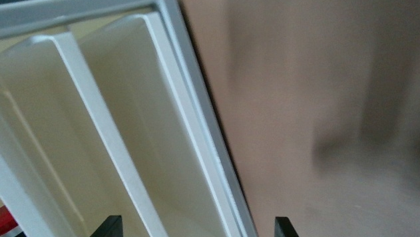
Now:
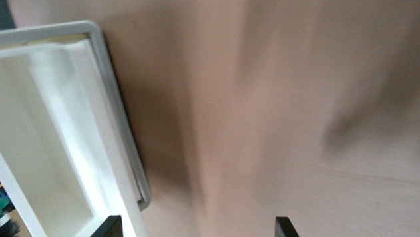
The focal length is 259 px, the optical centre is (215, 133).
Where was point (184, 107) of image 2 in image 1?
[376, 90]
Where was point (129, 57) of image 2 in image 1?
[228, 24]
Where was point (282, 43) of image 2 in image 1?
out of view
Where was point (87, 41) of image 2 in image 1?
[156, 14]
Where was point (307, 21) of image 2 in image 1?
out of view
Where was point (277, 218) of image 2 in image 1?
on the gripper
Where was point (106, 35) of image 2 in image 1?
[183, 2]
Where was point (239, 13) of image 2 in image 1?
out of view
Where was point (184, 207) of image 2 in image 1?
out of view
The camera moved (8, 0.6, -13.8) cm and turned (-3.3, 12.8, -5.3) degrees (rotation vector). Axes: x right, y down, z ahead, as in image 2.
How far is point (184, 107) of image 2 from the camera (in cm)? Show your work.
Match in image 1: (376, 90)
Lens distortion: small
Without the rotation = (376, 90) rotated by (3.3, -12.8, 5.3) degrees = (309, 91)
Shift in x = 309 - 184 = 125 px
Pixels from centre = 309 - 215 = 94 px
Depth = (focal length · move right - pixels from centre · move ahead) / shift = (259 · 8 - 94 · (-13.8)) / 125 = (2072 - (-1297.2)) / 125 = 3369.2 / 125 = 27.0 cm
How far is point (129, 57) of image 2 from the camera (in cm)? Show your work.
Match in image 1: (228, 24)
Lens distortion: small
Without the rotation = (228, 24) rotated by (3.3, -12.8, 5.3) degrees = (181, 4)
Shift in y = 4 - 57 = -53 px
Pixels from centre = 4 - 133 = -129 px
Depth = (focal length · move down - pixels from centre · move ahead) / shift = (259 · 0.6 - (-129) · (-13.8)) / (-53) = (155.4 - 1780.2) / (-53) = -1624.8 / (-53) = 30.7 cm
